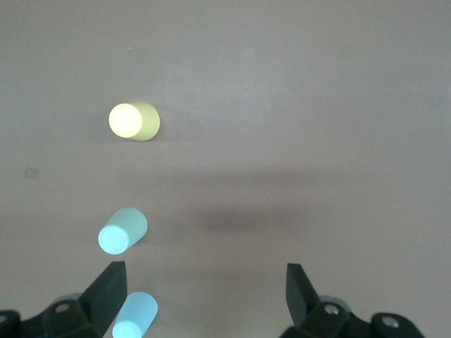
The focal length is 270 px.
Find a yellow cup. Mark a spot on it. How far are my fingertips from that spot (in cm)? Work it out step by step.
Where the fingertips would meet: at (209, 269), depth ≈ 16.4 cm
Yellow cup: at (134, 120), depth ≈ 45.2 cm
Forward = object depth - fingertip depth = 45.2 - 16.4 = 28.8 cm
Right of the fingertips ≈ -14.4 cm
Down from the fingertips ≈ -14.3 cm
Total distance = sqrt(forward^2 + right^2 + down^2) = sqrt(28.8^2 + (-14.4)^2 + (-14.3)^2) = 35.2 cm
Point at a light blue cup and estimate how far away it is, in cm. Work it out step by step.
Location: (125, 228)
Edges: (103, 250), (141, 212)
Size in pixels = sqrt((141 - 103)^2 + (250 - 212)^2) = 54 px
True size ≈ 9.9 cm
Distance = focal length * true size / size in pixels = 270 * 9.9 / 54 = 49.5 cm
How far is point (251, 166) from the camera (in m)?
0.547
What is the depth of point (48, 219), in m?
0.570
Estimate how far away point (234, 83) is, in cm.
52.3
